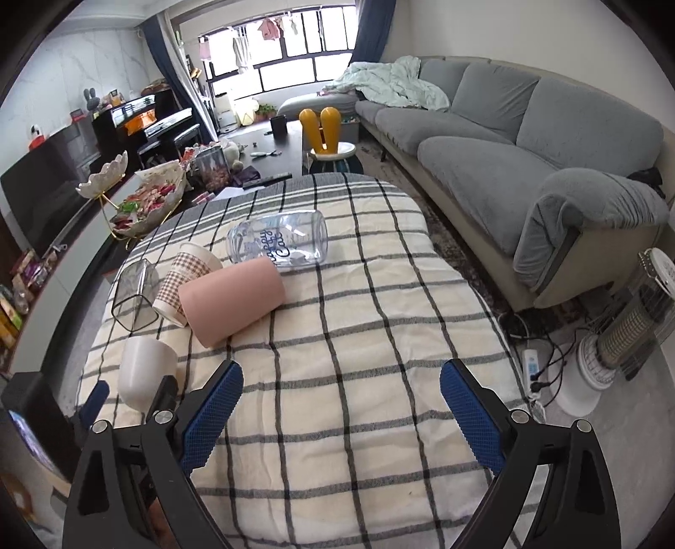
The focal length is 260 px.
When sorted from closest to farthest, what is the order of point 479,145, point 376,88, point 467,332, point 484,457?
point 484,457 < point 467,332 < point 479,145 < point 376,88

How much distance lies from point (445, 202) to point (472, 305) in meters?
0.78

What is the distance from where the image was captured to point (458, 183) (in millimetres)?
733

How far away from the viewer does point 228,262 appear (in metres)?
0.36

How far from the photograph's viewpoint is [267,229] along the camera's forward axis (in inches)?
11.32

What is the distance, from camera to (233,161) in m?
0.85

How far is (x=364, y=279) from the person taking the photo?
1.013ft

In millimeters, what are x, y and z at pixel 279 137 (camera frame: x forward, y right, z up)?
(1152, -323, 796)

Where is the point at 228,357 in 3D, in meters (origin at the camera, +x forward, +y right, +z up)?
(0.253, -0.121, -0.071)

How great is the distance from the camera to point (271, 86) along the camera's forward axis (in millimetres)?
3337

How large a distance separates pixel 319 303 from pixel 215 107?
4860 mm

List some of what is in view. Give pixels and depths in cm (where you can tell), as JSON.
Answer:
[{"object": "grey sofa", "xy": [527, 140], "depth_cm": 87.3}, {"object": "clear printed glass", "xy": [281, 244]}, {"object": "heater", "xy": [619, 337]}, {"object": "table", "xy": [380, 337], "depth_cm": 25.5}, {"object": "white cup", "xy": [143, 371], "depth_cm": 19.0}]

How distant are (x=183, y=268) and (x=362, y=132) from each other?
93.11 inches

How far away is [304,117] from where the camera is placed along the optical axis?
108.9cm

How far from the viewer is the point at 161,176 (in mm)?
664

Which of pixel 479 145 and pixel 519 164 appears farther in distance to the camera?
pixel 479 145

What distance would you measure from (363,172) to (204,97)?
11.663 ft

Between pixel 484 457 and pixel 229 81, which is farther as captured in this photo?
pixel 229 81
